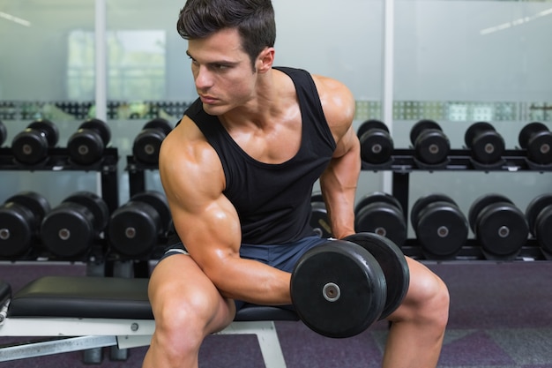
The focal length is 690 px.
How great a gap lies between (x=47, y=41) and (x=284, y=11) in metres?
1.47

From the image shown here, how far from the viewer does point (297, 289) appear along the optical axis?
150cm

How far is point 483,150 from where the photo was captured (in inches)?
133

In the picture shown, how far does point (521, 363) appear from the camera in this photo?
8.34ft

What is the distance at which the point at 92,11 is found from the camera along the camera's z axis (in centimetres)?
427

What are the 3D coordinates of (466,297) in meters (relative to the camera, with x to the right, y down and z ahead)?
(0.95, 0.57, 3.46)

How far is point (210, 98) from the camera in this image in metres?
1.57

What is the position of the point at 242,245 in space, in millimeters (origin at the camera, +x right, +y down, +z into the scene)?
(-90, 164, 1850)

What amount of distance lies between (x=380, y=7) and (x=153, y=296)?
3150 millimetres

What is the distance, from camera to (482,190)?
4.45 meters

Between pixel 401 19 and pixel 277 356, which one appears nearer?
pixel 277 356

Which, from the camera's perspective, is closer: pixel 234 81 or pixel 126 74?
pixel 234 81

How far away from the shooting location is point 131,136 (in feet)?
14.3

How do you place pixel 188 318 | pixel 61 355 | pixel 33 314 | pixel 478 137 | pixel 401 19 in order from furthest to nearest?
1. pixel 401 19
2. pixel 478 137
3. pixel 61 355
4. pixel 33 314
5. pixel 188 318

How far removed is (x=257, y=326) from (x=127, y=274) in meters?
1.33

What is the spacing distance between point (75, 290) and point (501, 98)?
129 inches

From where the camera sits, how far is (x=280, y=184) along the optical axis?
178 centimetres

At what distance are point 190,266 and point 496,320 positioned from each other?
185 cm

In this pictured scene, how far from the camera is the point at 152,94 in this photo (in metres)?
4.36

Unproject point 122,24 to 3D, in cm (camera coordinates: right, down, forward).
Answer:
(-95, -99, 429)

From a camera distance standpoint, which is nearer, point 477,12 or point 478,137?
point 478,137

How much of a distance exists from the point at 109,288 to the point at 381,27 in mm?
2932

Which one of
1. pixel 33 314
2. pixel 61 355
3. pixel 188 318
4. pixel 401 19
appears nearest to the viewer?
pixel 188 318
